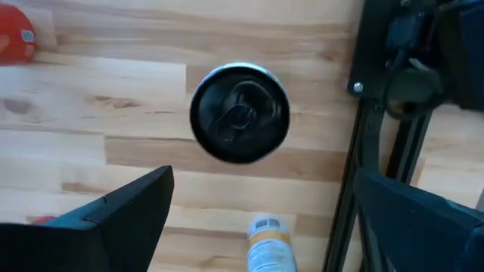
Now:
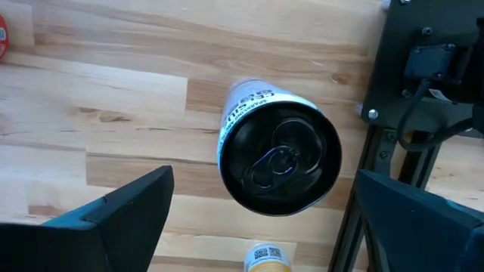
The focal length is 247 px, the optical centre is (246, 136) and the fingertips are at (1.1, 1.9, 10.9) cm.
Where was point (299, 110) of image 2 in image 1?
[250, 74]
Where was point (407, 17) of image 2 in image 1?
out of view
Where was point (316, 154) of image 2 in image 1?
[268, 109]
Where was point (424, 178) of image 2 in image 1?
[416, 148]
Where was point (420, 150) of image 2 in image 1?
[410, 119]
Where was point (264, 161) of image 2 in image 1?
[225, 118]
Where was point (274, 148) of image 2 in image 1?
[231, 107]
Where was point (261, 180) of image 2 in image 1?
[224, 135]
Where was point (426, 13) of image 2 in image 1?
out of view
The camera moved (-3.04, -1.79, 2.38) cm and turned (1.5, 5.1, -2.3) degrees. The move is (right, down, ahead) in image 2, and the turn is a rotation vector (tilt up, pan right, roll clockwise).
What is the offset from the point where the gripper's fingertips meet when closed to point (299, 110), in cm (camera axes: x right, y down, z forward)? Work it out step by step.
Same point in image 1: (250, 74)
Lens distortion: small
Without the rotation = (250, 74) rotated by (-1.5, -5.1, 2.3) degrees = (230, 80)
Disparity in x = 230 - 299 = -69 px
Pixels from centre = 230 - 246 = -16 px
Depth = (focal length · move right - pixels from centre · move ahead) / disparity = (247 · (-3.04) - (-16) · 2.38) / (-69) = (-750.88 - (-38.08)) / (-69) = -712.8 / (-69) = 10.3 cm
Right of the camera = (x - centre x) · depth / focal length = (299 - 246) · 10.3 / 247 = 2.2 cm
Down from the camera = (y - centre y) · depth / focal length = (110 - 136) · 10.3 / 247 = -1.1 cm
Offset = (right, down, depth) - fingertips = (2.2, -1.1, 10.3) - (1.1, 1.9, 10.9) = (1.1, -3.0, -0.6) cm
Between the fingers? no
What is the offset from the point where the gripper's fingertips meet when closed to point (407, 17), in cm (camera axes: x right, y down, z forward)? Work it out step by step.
Same point in image 1: out of view, so can't triangulate
Depth by eye ≈ 22.2 cm
Right of the camera ≈ 14.6 cm
Down from the camera ≈ -10.9 cm
Offset = (right, down, depth) - fingertips = (14.6, -10.9, 22.2) - (1.1, 1.9, 10.9) = (13.5, -12.8, 11.3) cm
Between the fingers? no
